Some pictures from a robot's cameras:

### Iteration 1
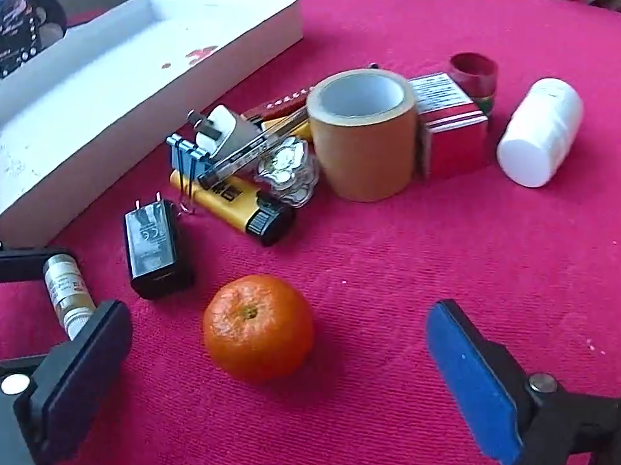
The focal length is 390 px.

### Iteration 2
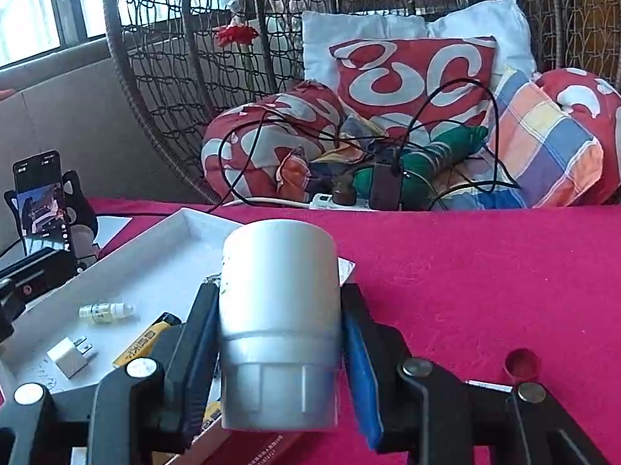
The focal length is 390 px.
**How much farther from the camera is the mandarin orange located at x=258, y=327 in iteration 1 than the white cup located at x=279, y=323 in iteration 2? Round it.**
3 centimeters

